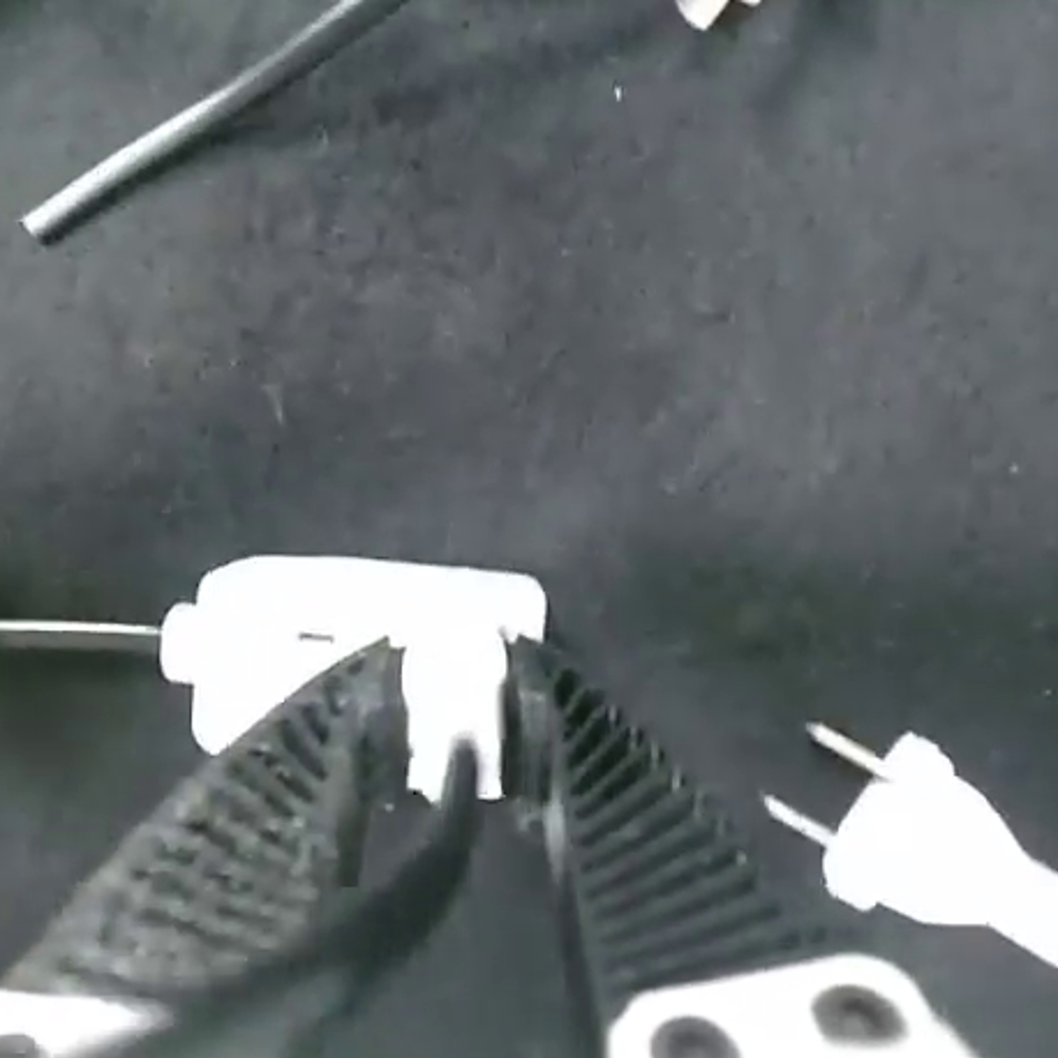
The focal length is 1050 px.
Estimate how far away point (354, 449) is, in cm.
16.1
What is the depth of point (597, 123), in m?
0.149
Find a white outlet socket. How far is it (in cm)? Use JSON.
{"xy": [278, 636], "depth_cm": 15.1}
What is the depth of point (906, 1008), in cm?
7.7
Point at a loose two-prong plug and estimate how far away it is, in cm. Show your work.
Location: (936, 858)
Opposite edges: (892, 909), (991, 806)
Span in the image = √((991 − 892)² + (909 − 806)²) = 143 px
Physical span ≈ 2.1 cm
Distance = focal length × physical span ÷ span in the image = 1050 × 2.1 ÷ 143 = 15.4 cm
